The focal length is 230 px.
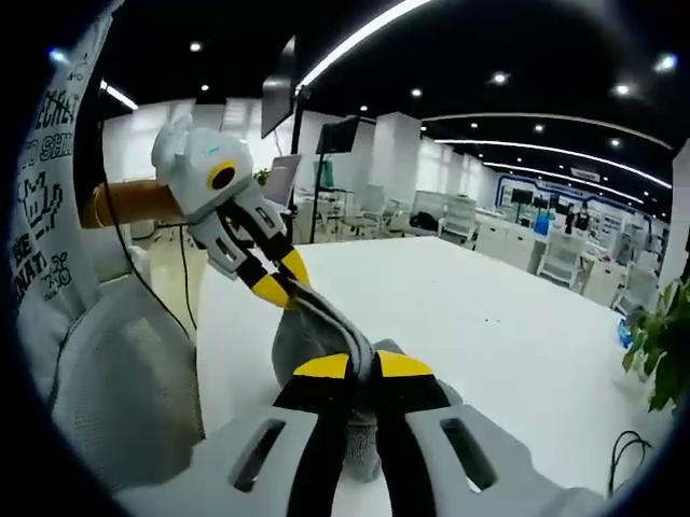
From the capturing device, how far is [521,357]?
1.121ft

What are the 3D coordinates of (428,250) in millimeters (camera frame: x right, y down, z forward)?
(332, -8, 1025)

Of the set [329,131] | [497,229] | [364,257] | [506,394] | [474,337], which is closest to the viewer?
[506,394]

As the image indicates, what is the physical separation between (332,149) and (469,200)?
75.79 inches

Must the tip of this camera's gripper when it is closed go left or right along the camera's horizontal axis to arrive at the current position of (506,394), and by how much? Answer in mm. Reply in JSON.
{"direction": "right", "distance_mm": 232}

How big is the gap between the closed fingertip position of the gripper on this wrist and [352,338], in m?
0.015

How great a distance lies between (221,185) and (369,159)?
564.0 centimetres

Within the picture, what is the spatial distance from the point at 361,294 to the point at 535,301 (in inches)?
22.98

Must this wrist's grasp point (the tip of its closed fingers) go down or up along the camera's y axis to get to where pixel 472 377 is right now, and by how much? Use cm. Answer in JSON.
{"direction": "down", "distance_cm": 15.7}

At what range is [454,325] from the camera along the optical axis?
1.509ft

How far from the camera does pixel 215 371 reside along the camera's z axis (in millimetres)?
269

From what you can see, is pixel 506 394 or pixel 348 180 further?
pixel 348 180

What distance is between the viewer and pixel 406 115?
13.918 ft

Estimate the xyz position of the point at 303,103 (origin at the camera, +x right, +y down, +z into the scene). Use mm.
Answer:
(-257, -716, 914)

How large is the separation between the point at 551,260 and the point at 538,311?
2.125 m

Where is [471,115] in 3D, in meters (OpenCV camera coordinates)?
(2.240, -2.666, 3.469)

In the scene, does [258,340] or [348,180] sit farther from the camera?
[348,180]

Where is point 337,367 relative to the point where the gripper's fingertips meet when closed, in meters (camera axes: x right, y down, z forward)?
(-0.020, -0.005, -0.037)

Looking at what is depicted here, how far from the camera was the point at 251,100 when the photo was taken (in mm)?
3675

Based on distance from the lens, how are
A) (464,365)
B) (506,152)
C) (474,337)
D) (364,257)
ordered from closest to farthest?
1. (464,365)
2. (474,337)
3. (364,257)
4. (506,152)

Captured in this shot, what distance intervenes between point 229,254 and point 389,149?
15.476ft

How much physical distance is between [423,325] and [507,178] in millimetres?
7320

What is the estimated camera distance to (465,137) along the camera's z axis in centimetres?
494.6

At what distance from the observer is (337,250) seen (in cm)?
89.7

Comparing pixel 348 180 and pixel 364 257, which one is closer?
pixel 364 257

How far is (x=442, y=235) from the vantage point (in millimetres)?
2924

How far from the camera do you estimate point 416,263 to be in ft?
2.772
